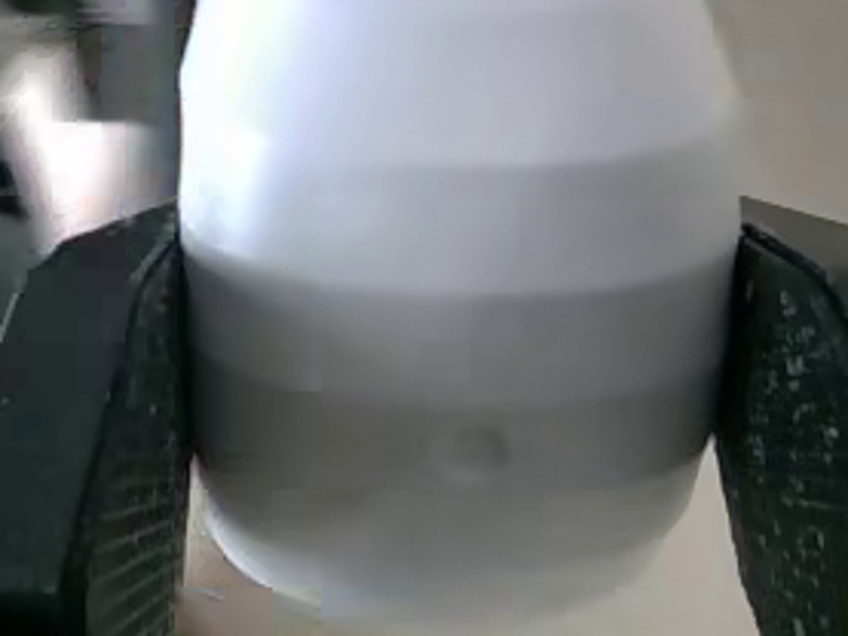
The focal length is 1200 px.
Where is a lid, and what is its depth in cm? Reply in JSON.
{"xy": [442, 209], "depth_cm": 7.7}
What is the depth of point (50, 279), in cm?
8.1
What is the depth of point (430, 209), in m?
0.077
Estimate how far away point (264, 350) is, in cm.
8.3
